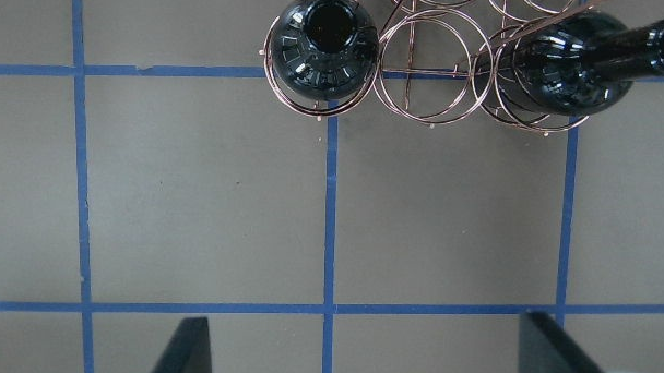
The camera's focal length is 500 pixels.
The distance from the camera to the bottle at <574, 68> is 0.313 meters.
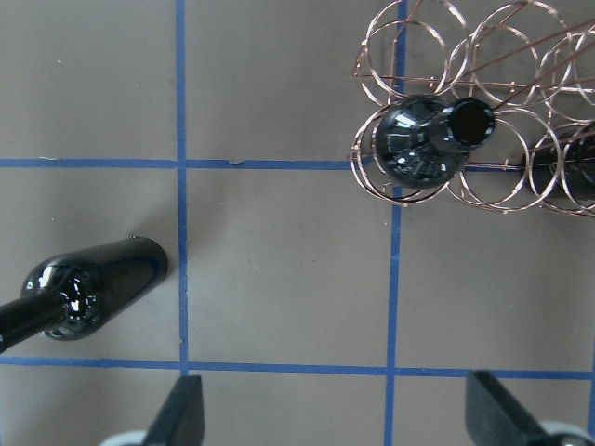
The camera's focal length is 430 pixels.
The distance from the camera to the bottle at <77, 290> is 0.337 meters.
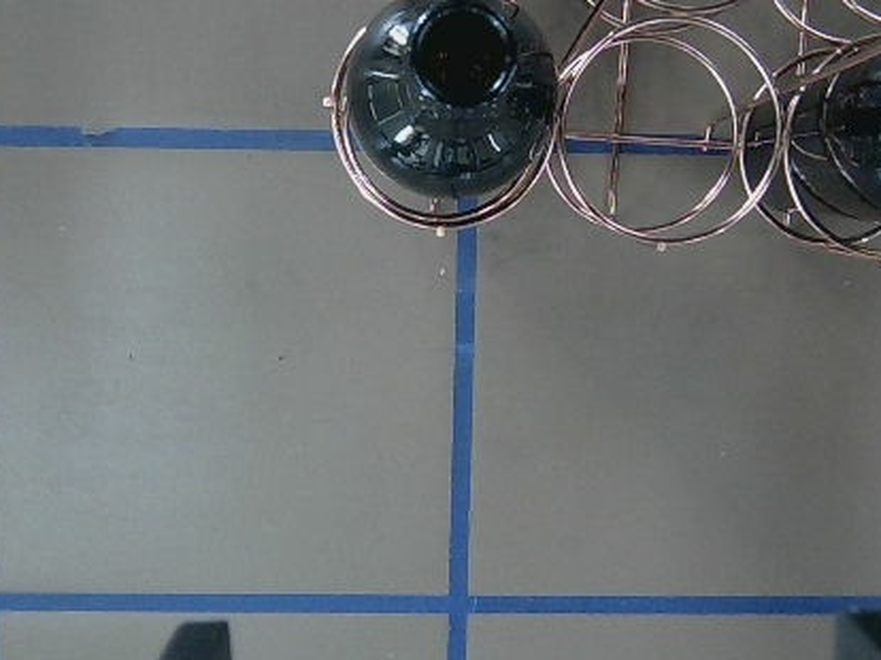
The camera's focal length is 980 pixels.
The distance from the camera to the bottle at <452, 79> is 0.231 meters.
